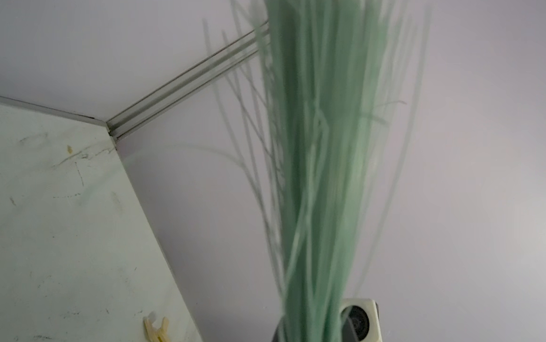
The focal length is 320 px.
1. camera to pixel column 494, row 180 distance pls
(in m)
0.533 m
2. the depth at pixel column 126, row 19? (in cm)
45.0 cm
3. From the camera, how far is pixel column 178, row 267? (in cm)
66.3 cm
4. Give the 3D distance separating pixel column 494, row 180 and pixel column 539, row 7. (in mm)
312 mm
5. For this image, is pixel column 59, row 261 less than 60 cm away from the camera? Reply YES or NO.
YES
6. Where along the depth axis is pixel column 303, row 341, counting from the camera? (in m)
0.068 m
